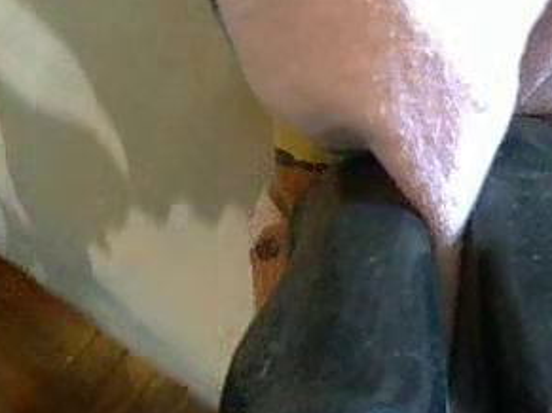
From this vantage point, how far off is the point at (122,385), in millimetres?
551 millimetres

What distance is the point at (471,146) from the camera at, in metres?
0.069 metres

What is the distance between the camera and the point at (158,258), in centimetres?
13.2 centimetres

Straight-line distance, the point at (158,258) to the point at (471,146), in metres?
0.075 metres

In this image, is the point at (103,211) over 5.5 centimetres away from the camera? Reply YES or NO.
YES

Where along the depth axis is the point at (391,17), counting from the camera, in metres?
0.066 metres

